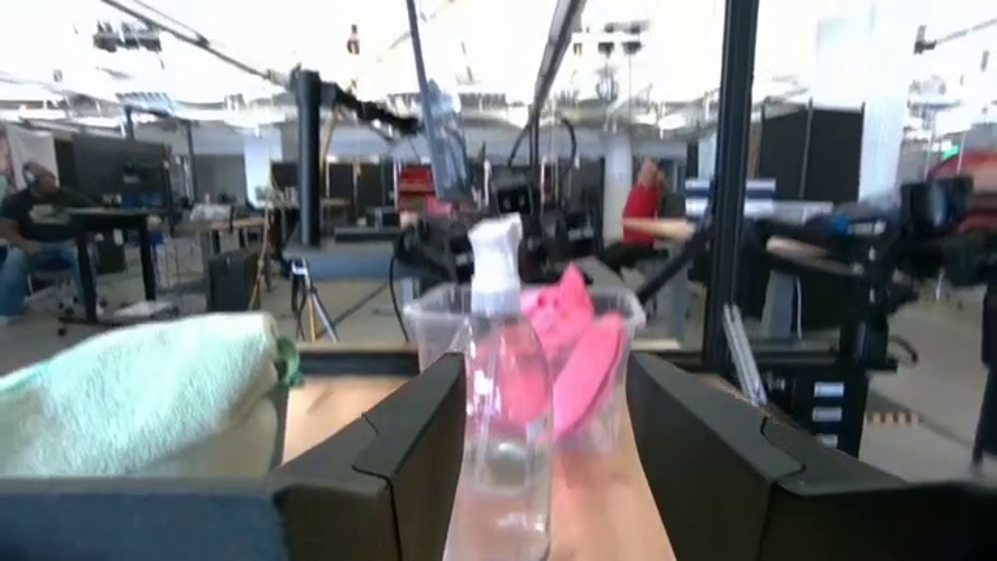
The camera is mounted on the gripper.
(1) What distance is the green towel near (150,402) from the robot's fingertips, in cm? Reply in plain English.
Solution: The green towel near (150,402) is located 24.4cm from the end effector's fingertips.
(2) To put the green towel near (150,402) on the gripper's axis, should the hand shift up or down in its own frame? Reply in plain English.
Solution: For pointing at the green towel near (150,402), the required vertical shift in the tool frame is down.
